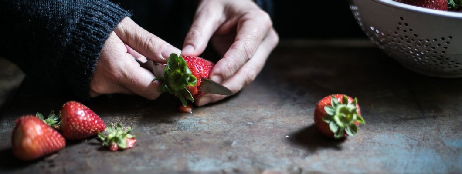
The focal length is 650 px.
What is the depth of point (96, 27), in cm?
55.1
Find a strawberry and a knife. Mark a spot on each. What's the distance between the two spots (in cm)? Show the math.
Strawberry: at (185, 76), depth ~ 54.0 cm
Knife: at (204, 84), depth ~ 56.4 cm
Offset in the image plane ~ 1.6 cm
Depth offset = 56.4 - 54.0 = 2.4 cm
Total distance = sqrt(offset in the image plane**2 + depth offset**2) = sqrt(1.6**2 + 2.4**2) = 2.9 cm
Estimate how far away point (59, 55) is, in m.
0.559
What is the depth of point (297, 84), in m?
0.655
